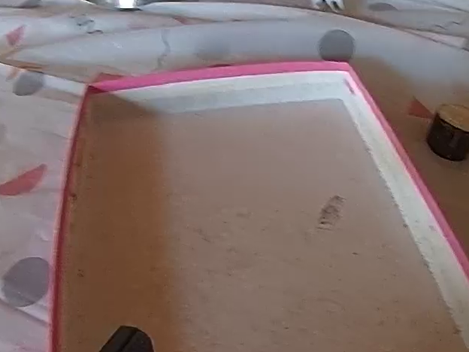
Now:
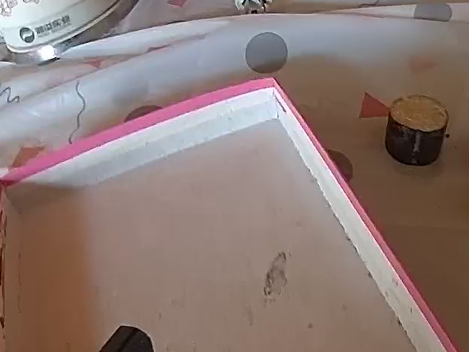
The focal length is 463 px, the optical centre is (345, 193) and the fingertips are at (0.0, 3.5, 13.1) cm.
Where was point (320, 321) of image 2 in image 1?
[364, 252]
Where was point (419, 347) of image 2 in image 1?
[443, 284]
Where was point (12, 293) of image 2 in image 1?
[83, 181]
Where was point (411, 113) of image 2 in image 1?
[454, 116]
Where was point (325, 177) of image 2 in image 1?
[383, 147]
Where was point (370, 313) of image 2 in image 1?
[405, 253]
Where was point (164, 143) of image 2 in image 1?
[243, 94]
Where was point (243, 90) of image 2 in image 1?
[320, 67]
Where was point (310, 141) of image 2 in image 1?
[375, 117]
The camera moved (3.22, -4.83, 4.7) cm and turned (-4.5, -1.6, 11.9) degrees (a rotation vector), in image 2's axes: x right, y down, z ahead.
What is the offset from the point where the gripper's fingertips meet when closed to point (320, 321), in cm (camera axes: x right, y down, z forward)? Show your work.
In image 1: (364, 252)
Lens distortion: small
With the camera's turn undone = (364, 252) rotated by (4.5, 1.6, -11.9) degrees = (385, 209)
Disparity in y = 209 − 321 = -112 px
Pixels from centre = 209 − 193 = 16 px
Depth = (focal length × move down − pixels from centre × move ahead) ÷ disparity = (463 × (-4.83) − 16 × 4.7) ÷ (-112) = (-2236.29 − 75.2) ÷ (-112) = -2311.49 ÷ (-112) = 20.6 cm
Right of the camera ≈ -1.1 cm
Down from the camera ≈ 5.9 cm
Offset = (right, down, depth) − fingertips = (-1.1, 5.9, 20.6) − (0.0, 3.5, 13.1) = (-1.1, 2.4, 7.5) cm
Would the fingertips close on that exact spot? no
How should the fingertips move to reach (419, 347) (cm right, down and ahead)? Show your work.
In image 1: (443, 284)
Lens distortion: small
With the camera's turn undone = (443, 284) rotated by (4.5, 1.6, -11.9) degrees = (468, 224)
Disparity in y = 224 − 347 = -123 px
Pixels from centre = 224 − 193 = 31 px
Depth = (focal length × move down − pixels from centre × move ahead) ÷ disparity = (463 × (-4.83) − 31 × 4.7) ÷ (-123) = (-2236.29 − 145.7) ÷ (-123) = -2381.99 ÷ (-123) = 19.4 cm
Right of the camera ≈ 3.3 cm
Down from the camera ≈ 6.7 cm
Offset = (right, down, depth) − fingertips = (3.3, 6.7, 19.4) − (0.0, 3.5, 13.1) = (3.3, 3.2, 6.3) cm
Would the fingertips close on that exact spot? no
